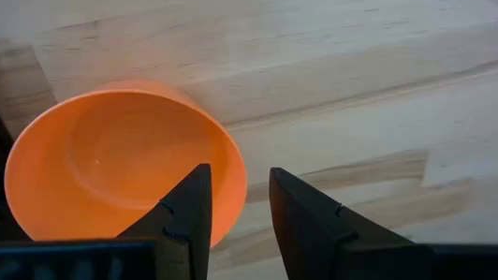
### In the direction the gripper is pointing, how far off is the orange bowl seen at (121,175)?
Around 8.0 cm to go.

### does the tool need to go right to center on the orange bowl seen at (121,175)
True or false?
False

